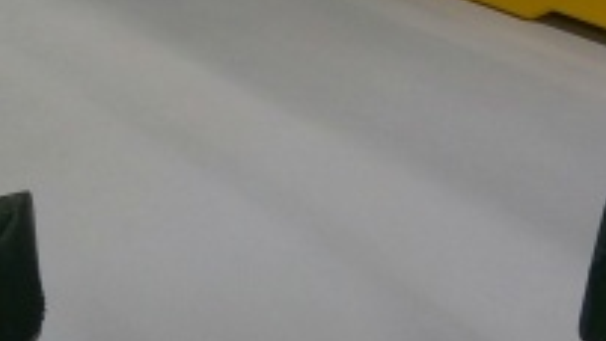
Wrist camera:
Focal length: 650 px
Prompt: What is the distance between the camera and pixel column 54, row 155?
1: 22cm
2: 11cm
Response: 1

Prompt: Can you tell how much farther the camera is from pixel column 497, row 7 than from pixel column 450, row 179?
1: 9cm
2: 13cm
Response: 1

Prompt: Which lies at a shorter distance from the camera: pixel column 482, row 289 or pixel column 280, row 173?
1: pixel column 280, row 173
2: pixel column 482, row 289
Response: 2

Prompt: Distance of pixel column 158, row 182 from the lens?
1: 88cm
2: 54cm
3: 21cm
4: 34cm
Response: 3

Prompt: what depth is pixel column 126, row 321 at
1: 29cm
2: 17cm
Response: 2

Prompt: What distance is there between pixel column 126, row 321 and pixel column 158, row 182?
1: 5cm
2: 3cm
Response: 1

